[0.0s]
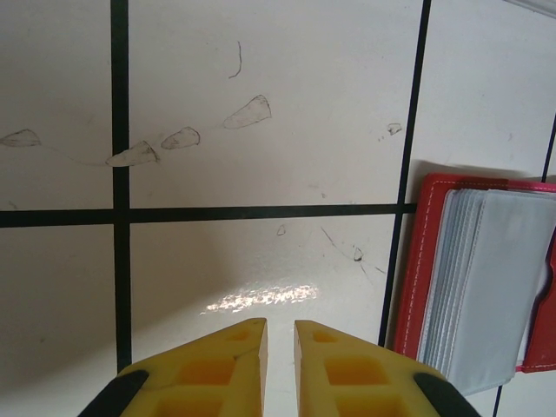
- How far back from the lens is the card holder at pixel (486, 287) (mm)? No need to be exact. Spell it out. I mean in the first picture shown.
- one hundred forty-seven millimetres
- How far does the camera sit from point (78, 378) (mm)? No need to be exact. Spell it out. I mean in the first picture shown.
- ninety-three millimetres
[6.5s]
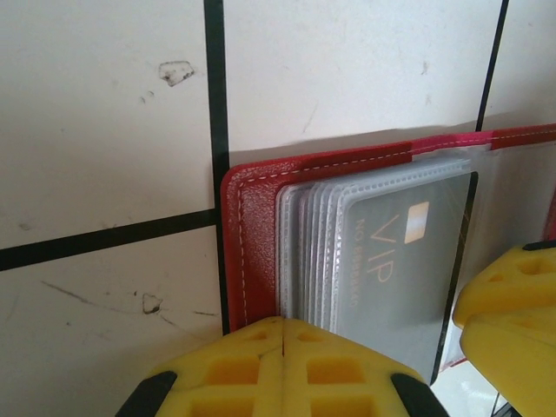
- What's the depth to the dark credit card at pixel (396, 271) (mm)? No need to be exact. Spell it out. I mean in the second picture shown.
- ninety-nine millimetres
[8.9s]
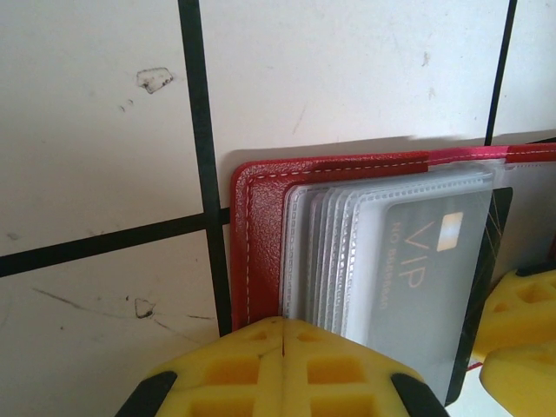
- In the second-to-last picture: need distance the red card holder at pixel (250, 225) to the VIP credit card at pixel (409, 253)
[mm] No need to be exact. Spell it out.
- fifty millimetres
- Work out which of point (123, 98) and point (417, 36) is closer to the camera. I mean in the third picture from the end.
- point (123, 98)
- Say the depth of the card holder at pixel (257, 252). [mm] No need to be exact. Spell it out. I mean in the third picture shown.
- eighty-two millimetres
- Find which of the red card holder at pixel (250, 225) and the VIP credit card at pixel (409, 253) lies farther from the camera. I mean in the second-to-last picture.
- the VIP credit card
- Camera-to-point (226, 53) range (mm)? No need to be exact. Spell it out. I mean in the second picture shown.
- sixty-seven millimetres
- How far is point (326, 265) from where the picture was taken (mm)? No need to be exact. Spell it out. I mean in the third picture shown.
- eighty-one millimetres
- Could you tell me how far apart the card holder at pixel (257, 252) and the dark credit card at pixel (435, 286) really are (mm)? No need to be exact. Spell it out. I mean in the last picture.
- fifty-five millimetres
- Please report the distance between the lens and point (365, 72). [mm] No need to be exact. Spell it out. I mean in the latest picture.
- eighty-five millimetres
